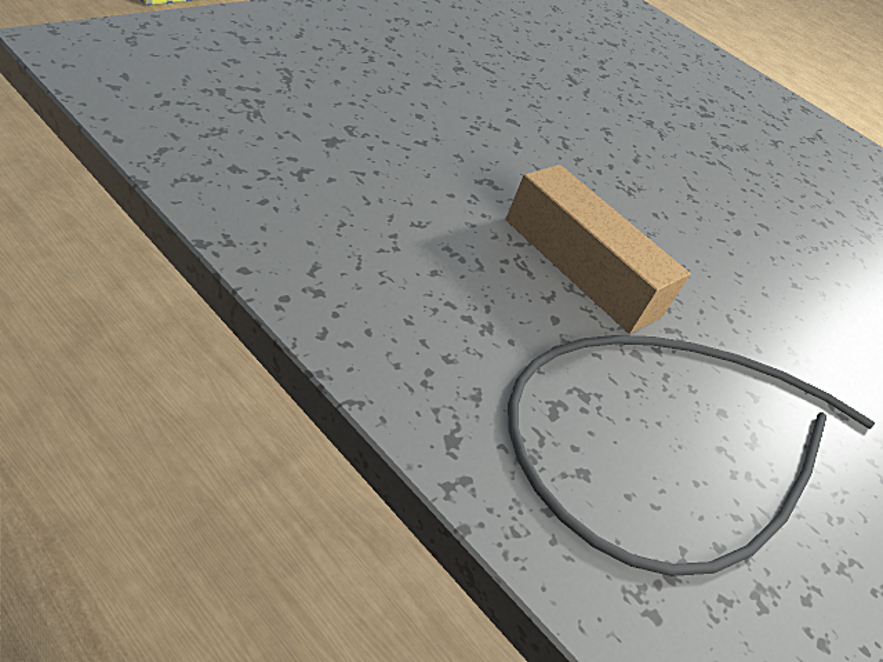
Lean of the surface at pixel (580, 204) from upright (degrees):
90°
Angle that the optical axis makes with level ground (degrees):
43°
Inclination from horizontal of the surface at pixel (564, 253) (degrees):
90°
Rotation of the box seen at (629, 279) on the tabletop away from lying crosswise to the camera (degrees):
50°
